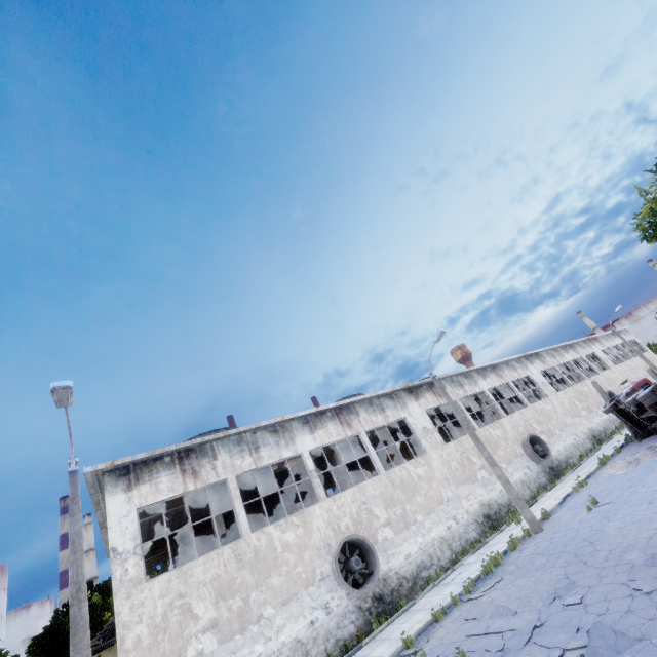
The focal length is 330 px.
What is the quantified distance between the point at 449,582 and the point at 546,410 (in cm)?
2116

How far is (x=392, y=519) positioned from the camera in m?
17.4

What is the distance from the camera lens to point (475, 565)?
15.4 metres

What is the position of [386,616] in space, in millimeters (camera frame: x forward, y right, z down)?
(14242, 2515, 12484)

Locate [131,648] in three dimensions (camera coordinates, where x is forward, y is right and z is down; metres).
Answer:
(10.96, -6.56, 10.67)

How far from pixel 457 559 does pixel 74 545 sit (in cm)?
1694

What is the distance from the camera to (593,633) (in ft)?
21.5

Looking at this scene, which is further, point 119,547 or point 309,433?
point 309,433

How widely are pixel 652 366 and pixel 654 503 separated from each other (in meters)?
33.5

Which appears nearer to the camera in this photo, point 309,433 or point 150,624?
point 150,624

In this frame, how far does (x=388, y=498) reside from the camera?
713 inches

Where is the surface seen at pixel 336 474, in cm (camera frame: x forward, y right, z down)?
(3412, 80, 1520)

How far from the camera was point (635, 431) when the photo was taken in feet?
79.7

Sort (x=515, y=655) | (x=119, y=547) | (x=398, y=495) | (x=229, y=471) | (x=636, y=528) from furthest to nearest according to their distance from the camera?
(x=398, y=495), (x=229, y=471), (x=119, y=547), (x=636, y=528), (x=515, y=655)

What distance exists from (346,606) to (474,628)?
6.59 meters

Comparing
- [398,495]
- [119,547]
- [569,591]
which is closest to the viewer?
[569,591]

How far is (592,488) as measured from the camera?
57.7 feet

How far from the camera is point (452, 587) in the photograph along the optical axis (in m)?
14.1

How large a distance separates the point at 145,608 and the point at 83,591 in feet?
15.5

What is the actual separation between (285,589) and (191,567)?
3975 mm

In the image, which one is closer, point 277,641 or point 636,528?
point 636,528

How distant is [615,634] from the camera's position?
6.35 m

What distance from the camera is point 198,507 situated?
26.2 metres
